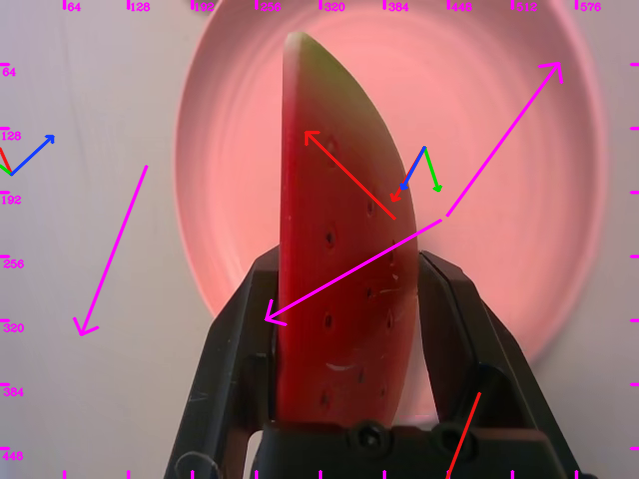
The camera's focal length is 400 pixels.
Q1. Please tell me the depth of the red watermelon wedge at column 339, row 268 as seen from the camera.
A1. 8.9 cm

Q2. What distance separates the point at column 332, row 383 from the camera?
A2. 9.2 cm

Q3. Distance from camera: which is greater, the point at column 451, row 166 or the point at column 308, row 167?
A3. The point at column 451, row 166

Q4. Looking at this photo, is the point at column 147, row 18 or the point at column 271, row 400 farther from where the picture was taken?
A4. The point at column 147, row 18

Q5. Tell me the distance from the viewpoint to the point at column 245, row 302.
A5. 9.7 cm

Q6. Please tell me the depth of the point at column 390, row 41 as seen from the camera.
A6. 14.2 cm

